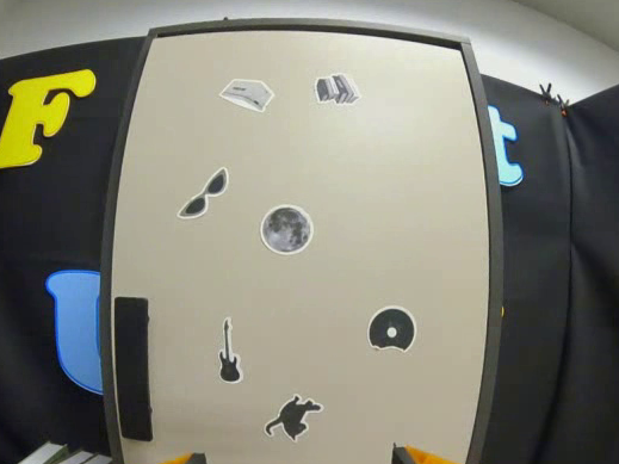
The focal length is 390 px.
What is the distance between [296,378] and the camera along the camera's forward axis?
0.937 feet

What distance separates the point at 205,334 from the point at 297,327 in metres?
0.07

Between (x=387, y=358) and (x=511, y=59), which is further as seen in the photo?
(x=511, y=59)

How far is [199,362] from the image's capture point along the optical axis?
0.933 feet

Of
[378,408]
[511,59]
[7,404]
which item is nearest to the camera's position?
[378,408]

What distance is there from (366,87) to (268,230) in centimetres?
17.7

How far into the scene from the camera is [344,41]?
0.35 m

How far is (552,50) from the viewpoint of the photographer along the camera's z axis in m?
1.19

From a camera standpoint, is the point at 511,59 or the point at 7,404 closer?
the point at 7,404

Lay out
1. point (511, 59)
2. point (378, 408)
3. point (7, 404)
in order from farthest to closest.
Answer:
point (511, 59) > point (7, 404) > point (378, 408)

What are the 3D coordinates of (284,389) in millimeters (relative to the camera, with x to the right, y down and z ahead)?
(-20, 141, 283)

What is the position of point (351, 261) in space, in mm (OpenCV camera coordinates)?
(33, 26, 306)

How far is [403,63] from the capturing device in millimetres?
346

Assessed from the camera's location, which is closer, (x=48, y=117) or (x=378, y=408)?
(x=378, y=408)

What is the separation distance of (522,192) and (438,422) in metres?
0.81

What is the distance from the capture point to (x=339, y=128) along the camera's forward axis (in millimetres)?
328

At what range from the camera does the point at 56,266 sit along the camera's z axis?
779mm

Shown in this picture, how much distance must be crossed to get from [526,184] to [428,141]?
28.76 inches

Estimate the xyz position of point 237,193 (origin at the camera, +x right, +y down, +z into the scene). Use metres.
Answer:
(-0.057, -0.036, 0.313)

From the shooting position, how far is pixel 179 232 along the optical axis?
304mm

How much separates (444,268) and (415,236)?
1.52 inches

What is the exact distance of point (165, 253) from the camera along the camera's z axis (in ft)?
0.99

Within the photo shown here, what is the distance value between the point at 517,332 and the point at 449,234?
0.69 m
